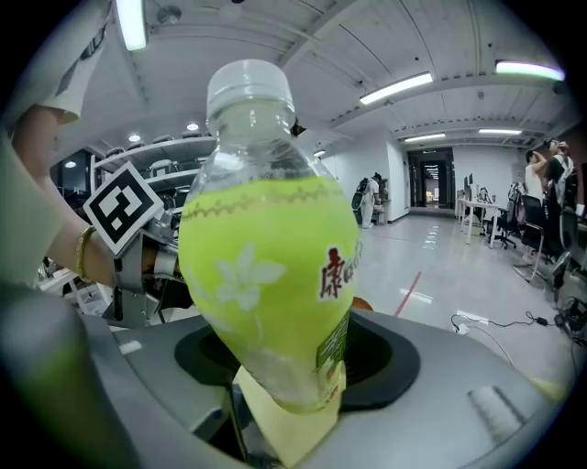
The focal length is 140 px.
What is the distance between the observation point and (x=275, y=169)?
5.2 centimetres

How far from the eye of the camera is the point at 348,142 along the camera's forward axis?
3750 mm

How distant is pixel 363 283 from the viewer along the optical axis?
1.284 m

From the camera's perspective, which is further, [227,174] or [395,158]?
[395,158]

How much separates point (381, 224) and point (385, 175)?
4.539 ft

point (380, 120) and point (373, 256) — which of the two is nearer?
point (373, 256)

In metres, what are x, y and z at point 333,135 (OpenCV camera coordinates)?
(1.221, -3.238, 3.632)

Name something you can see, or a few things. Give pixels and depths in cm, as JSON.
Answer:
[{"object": "bottle", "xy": [270, 266], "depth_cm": 4.7}]

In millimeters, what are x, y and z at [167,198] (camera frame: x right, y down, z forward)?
(-1581, -511, 1338)

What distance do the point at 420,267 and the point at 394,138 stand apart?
4344 mm

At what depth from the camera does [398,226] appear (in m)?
3.052

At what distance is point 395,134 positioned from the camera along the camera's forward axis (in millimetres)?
3094

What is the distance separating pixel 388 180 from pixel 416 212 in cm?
245.8

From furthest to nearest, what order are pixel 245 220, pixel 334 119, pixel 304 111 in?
pixel 334 119 → pixel 304 111 → pixel 245 220

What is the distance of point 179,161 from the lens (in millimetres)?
1319

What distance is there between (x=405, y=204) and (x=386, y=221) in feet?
5.628

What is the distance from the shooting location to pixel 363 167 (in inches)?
143.16

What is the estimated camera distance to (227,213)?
0.156ft
